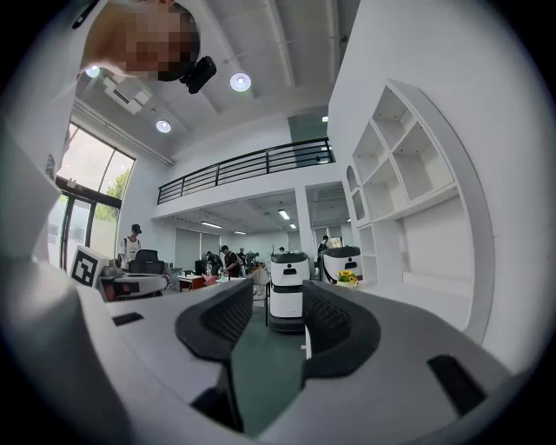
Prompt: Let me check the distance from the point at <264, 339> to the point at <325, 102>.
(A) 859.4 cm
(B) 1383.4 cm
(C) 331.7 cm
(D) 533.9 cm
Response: (D) 533.9 cm

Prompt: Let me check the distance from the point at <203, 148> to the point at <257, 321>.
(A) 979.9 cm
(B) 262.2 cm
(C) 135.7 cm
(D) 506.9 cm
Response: (D) 506.9 cm

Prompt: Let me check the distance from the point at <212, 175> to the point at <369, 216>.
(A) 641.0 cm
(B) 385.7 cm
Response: (B) 385.7 cm

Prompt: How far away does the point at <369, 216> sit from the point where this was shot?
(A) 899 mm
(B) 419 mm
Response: (A) 899 mm

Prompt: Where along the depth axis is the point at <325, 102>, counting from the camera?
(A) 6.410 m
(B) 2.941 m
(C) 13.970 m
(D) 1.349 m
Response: (B) 2.941 m

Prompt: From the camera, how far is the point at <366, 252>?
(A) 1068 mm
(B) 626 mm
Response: (A) 1068 mm

